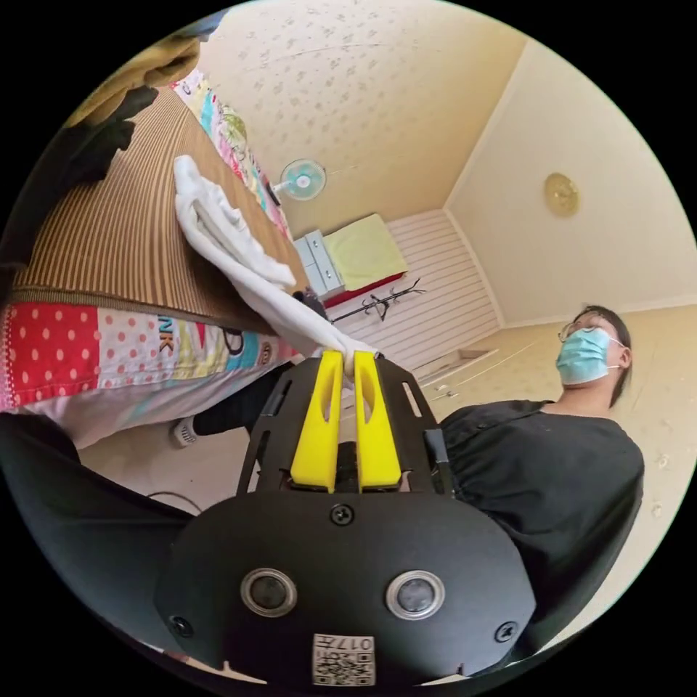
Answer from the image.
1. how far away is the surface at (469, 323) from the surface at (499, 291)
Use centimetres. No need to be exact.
77 centimetres
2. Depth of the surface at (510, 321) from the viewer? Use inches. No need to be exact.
109 inches
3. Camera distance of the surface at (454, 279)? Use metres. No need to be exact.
3.03 metres
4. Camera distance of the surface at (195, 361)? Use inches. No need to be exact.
11 inches
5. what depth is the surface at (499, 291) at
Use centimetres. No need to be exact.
277 centimetres
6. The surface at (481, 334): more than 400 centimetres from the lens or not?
Nope
